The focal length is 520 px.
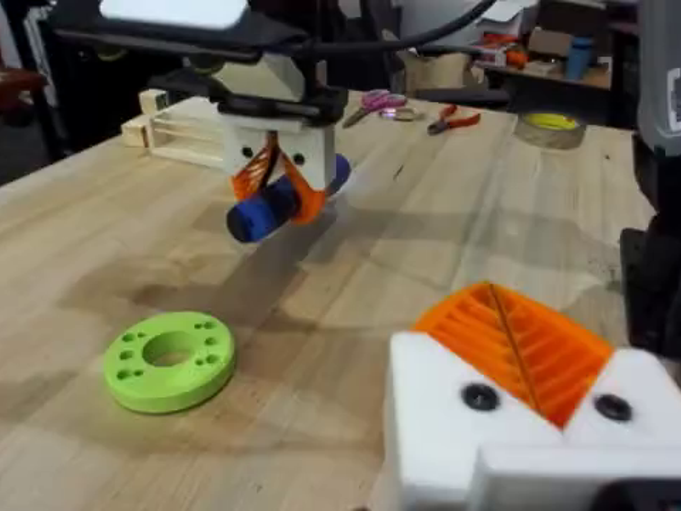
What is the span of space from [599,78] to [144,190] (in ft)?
5.845

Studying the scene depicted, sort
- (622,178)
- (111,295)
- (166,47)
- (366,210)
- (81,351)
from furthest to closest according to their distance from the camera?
(622,178) → (366,210) → (111,295) → (81,351) → (166,47)

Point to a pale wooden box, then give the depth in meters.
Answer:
[179,121], 0.710 meters

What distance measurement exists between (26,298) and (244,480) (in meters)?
0.275

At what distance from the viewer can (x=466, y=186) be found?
65.8 cm

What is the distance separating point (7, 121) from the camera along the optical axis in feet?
10.580

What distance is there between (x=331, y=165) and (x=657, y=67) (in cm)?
25.5

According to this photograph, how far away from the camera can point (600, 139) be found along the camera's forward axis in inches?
31.96

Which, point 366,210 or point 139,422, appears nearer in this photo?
point 139,422

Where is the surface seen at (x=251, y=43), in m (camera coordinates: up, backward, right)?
(0.118, -0.293, -0.049)

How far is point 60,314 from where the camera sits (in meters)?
0.439

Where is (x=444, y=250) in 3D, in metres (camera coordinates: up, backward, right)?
(0.005, -0.529, 0.108)

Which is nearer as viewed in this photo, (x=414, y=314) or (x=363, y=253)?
(x=414, y=314)

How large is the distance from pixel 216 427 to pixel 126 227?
298mm

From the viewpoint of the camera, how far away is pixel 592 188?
2.161 ft

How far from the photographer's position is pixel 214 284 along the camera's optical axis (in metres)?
0.475

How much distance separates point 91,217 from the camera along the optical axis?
0.577 metres

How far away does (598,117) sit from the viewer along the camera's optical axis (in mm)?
1893
